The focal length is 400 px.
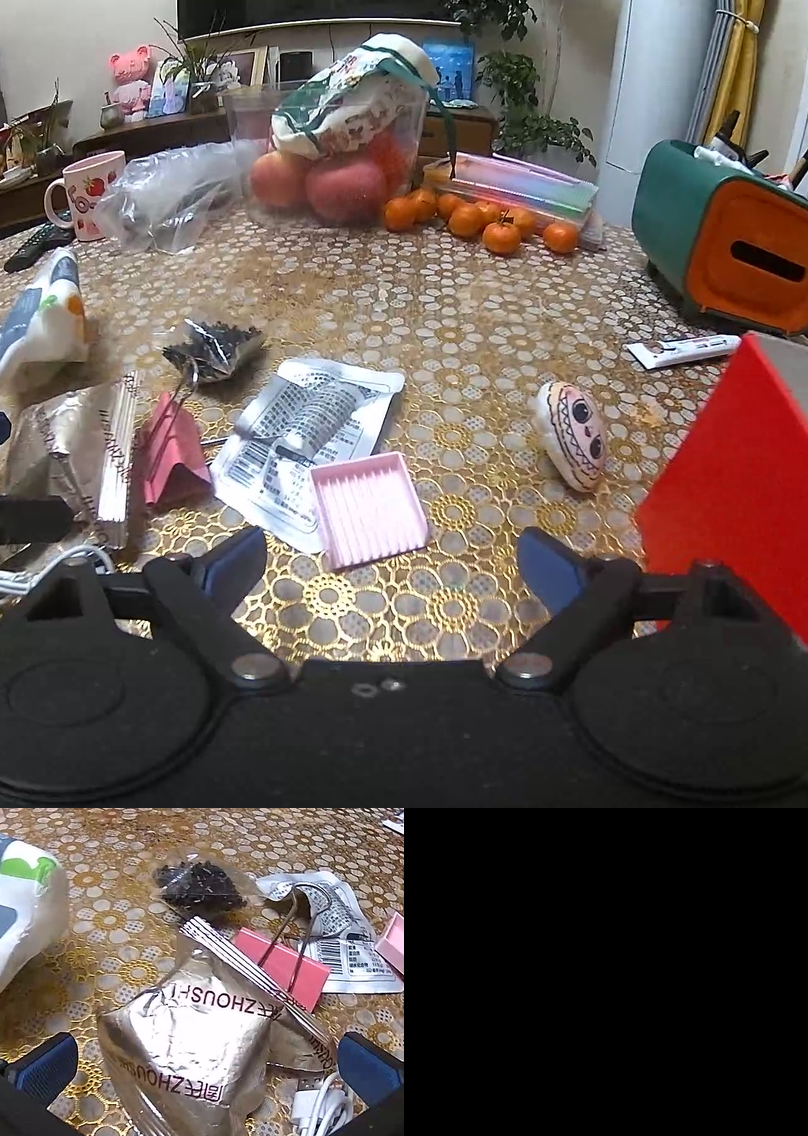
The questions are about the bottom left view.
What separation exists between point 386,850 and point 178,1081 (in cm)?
32.8

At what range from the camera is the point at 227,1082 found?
0.459 feet

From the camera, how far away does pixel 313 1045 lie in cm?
16.2

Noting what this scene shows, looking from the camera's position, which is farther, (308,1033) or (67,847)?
(67,847)

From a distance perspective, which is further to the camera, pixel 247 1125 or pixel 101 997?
pixel 101 997

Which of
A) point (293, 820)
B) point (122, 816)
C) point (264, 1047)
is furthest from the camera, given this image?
point (293, 820)

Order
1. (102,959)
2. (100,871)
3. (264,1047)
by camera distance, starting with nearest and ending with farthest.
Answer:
(264,1047) < (102,959) < (100,871)

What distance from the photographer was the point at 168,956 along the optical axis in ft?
0.731

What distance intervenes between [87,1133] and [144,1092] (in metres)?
0.032

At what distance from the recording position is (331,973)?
0.729 ft

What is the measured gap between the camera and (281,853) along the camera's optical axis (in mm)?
319

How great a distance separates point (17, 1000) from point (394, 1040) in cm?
19.7

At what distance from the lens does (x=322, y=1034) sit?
17.3cm

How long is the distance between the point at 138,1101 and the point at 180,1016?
3.7 centimetres

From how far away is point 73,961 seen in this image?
21.1cm

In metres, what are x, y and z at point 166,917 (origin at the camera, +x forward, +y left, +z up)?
(0.245, 0.022, 0.033)

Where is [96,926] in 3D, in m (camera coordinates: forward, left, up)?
(0.231, 0.061, 0.026)

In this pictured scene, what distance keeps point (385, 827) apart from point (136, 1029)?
0.385 metres

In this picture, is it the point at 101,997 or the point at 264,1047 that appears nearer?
the point at 264,1047

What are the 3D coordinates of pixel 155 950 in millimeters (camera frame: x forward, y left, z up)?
(224, 26, 12)

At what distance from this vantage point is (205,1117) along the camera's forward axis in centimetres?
13.7

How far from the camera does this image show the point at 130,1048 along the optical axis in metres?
0.147
